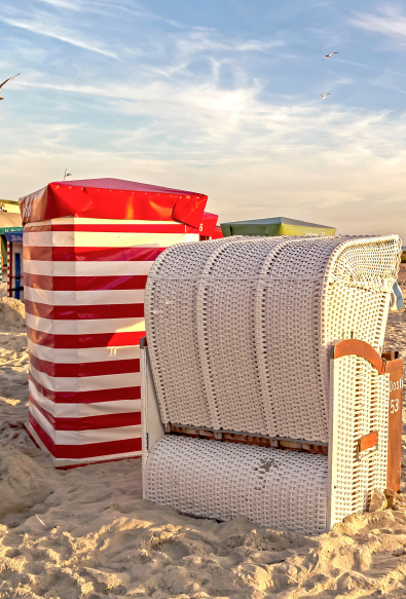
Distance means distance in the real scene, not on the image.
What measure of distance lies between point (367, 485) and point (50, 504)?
1998 mm

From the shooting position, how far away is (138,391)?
187 inches

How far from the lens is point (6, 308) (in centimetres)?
1325

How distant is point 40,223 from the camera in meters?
4.82

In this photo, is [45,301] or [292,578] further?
[45,301]

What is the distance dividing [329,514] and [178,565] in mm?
877

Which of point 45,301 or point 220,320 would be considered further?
point 45,301

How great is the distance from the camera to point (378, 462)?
3.83m

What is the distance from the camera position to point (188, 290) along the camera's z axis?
3711mm

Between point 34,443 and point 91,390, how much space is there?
3.53ft

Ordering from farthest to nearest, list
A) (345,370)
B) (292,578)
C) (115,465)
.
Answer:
1. (115,465)
2. (345,370)
3. (292,578)

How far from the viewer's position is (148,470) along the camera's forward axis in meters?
3.86

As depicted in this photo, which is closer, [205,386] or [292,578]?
[292,578]

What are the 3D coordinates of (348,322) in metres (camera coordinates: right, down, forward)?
(0.81, 0.13, 3.52)

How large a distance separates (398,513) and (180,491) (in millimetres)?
1327

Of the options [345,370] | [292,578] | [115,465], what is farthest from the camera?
[115,465]

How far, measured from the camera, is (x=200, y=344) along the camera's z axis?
145 inches

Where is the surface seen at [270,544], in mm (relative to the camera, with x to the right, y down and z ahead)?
(362, 1304, 3307)

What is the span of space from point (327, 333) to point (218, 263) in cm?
79

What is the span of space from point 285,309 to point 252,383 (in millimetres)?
495

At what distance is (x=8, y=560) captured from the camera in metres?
3.15

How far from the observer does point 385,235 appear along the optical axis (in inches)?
156

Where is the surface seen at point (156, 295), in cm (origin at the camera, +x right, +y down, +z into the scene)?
(-28, -2, 380)
